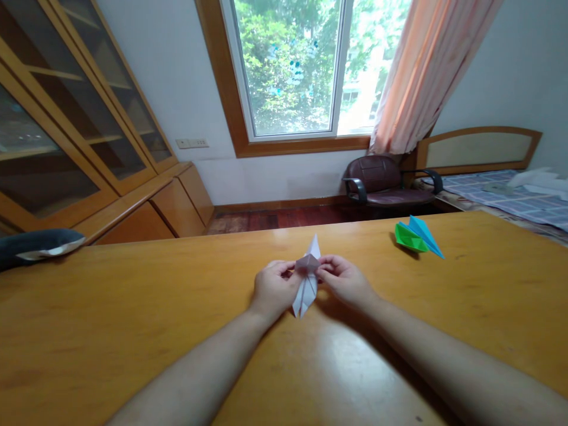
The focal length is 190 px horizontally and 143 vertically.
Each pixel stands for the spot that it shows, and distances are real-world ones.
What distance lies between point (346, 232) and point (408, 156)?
166.8 cm

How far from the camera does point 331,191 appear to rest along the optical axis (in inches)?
74.59

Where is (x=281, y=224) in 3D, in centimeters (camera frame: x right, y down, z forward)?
(-2.1, 14.3, 180.8)

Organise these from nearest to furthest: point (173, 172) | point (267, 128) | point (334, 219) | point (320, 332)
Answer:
point (320, 332), point (173, 172), point (334, 219), point (267, 128)

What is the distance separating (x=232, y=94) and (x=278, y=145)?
54.5cm

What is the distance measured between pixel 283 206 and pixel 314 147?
0.816m

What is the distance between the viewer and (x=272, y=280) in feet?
1.006

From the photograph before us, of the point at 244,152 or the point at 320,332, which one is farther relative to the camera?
the point at 244,152

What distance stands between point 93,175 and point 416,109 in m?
2.054

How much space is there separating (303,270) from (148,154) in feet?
4.585

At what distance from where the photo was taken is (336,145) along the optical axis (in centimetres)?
163.8

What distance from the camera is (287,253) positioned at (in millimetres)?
499

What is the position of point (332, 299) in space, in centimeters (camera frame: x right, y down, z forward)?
(9.4, 22.5, 36.3)

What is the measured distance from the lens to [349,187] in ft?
5.393

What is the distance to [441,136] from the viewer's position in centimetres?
148.0

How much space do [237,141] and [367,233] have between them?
1.441 meters

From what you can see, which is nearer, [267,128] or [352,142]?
[352,142]

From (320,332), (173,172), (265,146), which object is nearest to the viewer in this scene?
(320,332)

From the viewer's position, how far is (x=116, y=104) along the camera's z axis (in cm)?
94.0

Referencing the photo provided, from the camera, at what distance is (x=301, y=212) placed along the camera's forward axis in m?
1.962

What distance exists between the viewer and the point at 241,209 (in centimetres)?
197.5

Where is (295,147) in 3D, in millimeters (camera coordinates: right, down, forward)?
(97, -757, 1599)
